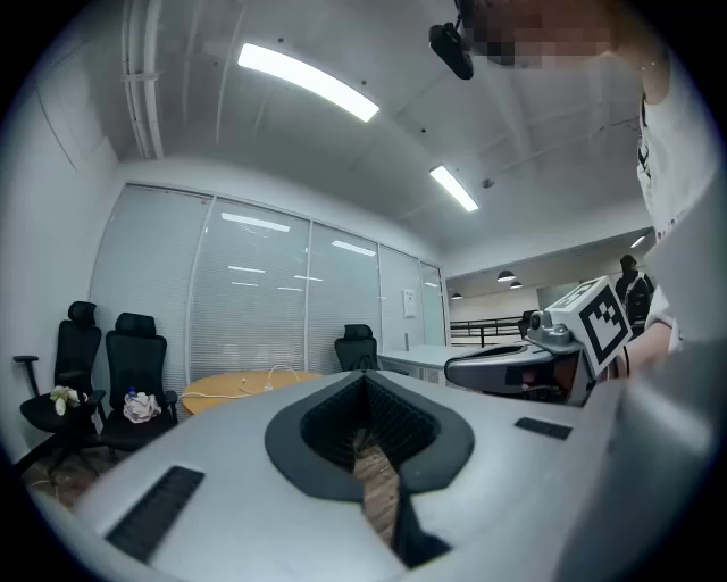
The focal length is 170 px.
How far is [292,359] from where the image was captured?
150.1cm

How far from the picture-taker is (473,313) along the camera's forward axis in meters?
5.530

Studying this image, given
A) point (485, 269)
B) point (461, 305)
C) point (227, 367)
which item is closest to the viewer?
point (227, 367)

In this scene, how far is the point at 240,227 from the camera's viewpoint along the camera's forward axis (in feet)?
4.592

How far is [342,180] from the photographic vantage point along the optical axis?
2330 millimetres

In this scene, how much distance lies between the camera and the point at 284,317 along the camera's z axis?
1.539 metres

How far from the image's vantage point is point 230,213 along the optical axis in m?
1.345

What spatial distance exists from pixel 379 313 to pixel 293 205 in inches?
67.98

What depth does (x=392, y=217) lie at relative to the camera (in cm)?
289.3

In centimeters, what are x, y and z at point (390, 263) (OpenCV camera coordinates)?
(42.5, -38.9, 260.4)

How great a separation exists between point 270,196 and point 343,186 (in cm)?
111.5

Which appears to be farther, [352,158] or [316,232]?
[352,158]

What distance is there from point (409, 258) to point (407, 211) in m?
1.022

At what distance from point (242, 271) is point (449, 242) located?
159.45 inches

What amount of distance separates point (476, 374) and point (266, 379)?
138.7 cm

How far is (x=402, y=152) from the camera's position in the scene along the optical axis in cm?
207.8

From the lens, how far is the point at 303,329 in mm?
1632

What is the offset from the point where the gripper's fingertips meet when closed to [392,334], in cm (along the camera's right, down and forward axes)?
(41.1, 60.4, 223.3)

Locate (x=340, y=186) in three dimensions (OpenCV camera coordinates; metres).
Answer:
(-0.329, -1.485, 2.280)

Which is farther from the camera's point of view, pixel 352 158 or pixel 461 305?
pixel 461 305

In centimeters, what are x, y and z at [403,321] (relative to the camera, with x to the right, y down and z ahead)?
(62.6, 50.2, 253.9)

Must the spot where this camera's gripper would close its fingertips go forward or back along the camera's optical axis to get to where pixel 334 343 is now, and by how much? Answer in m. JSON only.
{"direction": "forward", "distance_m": 1.508}

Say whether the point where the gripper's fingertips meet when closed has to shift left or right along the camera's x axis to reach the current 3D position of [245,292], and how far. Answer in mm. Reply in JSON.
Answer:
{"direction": "left", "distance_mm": 1055}

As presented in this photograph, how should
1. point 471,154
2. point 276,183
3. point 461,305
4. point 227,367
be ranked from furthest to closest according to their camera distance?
point 461,305
point 471,154
point 276,183
point 227,367

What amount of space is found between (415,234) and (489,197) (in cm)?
164.4

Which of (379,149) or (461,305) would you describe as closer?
(379,149)

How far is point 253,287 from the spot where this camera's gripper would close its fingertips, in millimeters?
1645
